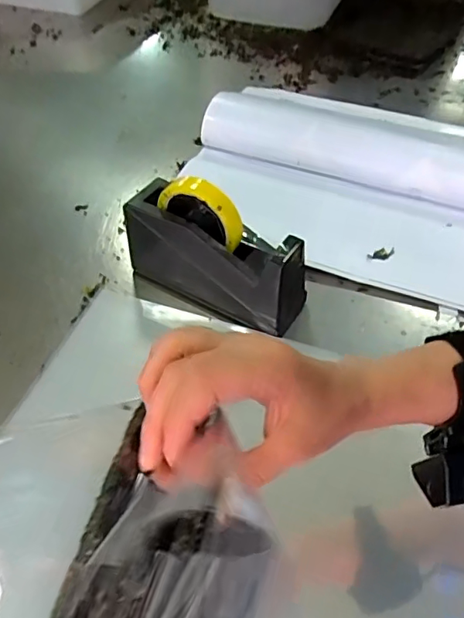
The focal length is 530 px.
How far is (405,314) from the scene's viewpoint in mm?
587

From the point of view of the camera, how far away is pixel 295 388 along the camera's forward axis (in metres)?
0.269

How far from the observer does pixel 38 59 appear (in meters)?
0.990

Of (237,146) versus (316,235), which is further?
(237,146)

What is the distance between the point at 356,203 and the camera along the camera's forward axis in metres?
0.698

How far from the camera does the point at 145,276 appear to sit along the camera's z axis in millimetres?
619

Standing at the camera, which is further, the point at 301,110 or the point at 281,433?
the point at 301,110

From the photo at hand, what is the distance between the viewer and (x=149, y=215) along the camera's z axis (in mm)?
553

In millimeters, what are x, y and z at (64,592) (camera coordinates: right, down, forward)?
(-77, 130, 242)

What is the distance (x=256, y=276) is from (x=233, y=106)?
35.4 centimetres

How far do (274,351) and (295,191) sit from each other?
481 millimetres

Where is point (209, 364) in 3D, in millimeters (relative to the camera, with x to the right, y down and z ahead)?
(-11, 28, 264)

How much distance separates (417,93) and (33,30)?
31.03 inches

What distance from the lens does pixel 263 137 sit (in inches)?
29.63

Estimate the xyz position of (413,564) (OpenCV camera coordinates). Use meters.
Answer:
(0.186, 0.262, 0.546)

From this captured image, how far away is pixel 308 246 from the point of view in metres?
0.635

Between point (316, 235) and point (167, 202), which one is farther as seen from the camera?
point (316, 235)

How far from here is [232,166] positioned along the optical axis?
75.2 centimetres

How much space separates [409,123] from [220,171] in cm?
28.4

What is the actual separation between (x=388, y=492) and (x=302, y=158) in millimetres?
443

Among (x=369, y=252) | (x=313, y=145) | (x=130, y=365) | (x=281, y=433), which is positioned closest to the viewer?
(x=281, y=433)

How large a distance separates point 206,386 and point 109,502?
0.262 ft

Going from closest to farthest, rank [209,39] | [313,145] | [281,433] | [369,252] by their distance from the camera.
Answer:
[281,433], [369,252], [313,145], [209,39]
